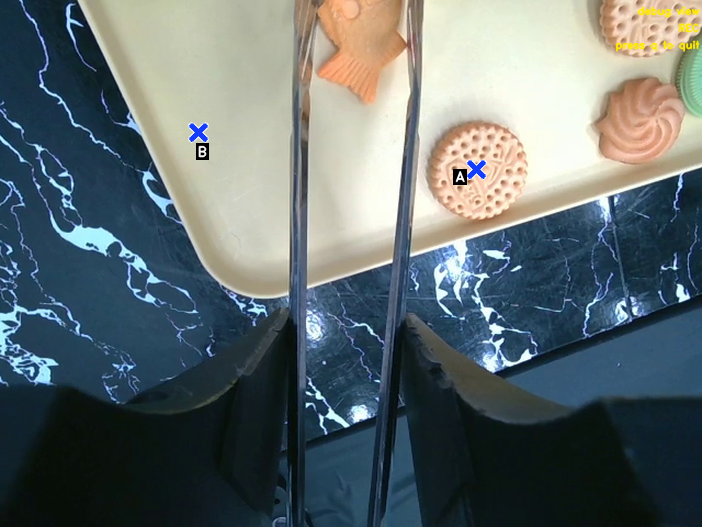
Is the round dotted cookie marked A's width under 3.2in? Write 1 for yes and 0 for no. 1
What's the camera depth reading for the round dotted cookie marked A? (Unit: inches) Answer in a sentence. The range from the camera to the round dotted cookie marked A is 8.3in.
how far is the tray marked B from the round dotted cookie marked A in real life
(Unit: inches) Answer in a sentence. The estimated distance from the tray marked B to the round dotted cookie marked A is 5.4in.
